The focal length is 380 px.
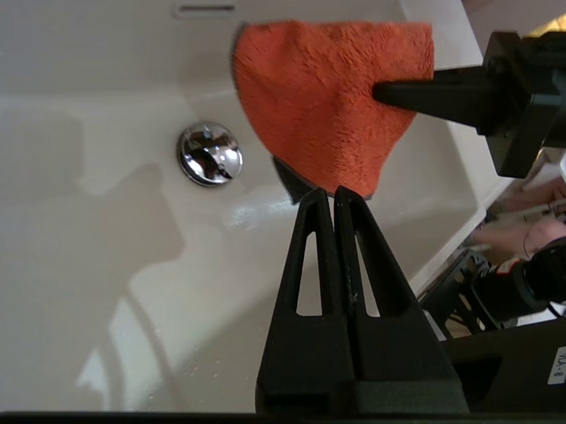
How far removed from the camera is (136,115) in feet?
1.182

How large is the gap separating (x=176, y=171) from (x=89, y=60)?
115 mm

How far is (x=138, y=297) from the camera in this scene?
0.314 meters

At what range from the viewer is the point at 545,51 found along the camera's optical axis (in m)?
0.202

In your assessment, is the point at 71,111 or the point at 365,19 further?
the point at 365,19

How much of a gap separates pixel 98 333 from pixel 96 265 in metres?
0.051

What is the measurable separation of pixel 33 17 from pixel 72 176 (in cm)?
11.4

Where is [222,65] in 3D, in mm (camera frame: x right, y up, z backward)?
(-66, 161, -422)

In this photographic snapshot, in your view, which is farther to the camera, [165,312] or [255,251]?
[255,251]

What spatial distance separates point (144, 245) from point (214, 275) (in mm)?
70

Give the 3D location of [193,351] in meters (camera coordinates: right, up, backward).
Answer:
(-0.076, -0.120, -0.326)

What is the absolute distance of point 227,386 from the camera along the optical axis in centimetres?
32.2

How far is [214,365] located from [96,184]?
0.183 m

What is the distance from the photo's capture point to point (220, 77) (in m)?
0.427

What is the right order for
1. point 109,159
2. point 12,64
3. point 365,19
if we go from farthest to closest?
point 365,19 > point 109,159 > point 12,64

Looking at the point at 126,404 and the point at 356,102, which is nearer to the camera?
the point at 356,102

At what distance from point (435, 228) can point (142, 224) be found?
0.329 metres

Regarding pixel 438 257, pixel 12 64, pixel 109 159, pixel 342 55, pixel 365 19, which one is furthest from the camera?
pixel 365 19

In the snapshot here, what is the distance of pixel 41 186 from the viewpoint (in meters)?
0.292

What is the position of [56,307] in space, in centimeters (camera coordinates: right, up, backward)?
(-16.2, -6.8, -27.5)

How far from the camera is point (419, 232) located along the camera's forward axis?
459 millimetres

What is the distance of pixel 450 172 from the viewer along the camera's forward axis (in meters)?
0.506

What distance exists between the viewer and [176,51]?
0.367 m
